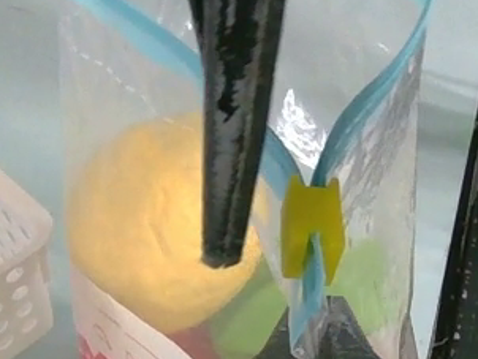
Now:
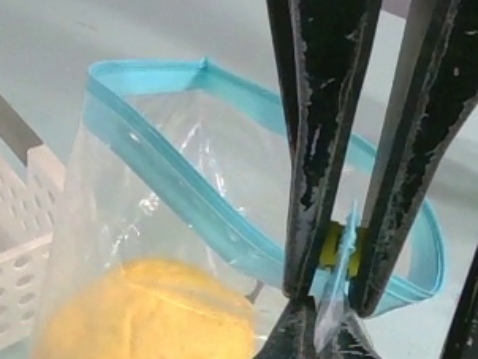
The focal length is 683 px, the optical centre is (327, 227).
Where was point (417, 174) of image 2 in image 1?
moved
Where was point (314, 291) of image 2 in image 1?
moved
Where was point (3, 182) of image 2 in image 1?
out of view
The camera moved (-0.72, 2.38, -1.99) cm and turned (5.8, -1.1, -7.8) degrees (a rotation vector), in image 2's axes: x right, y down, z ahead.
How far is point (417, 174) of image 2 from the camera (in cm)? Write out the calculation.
Match in image 1: it moved, so can't triangulate
Depth by eye: about 12.2 cm
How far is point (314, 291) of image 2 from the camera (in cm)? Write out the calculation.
Match in image 1: it moved, so can't triangulate
Depth by eye: about 13.7 cm
